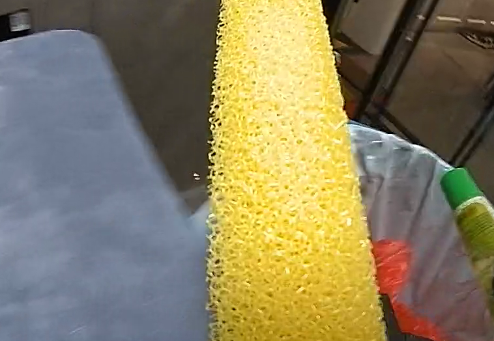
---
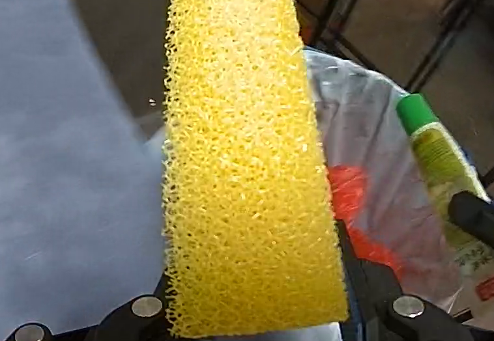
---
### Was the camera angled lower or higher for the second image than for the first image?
lower

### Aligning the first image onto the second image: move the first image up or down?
up

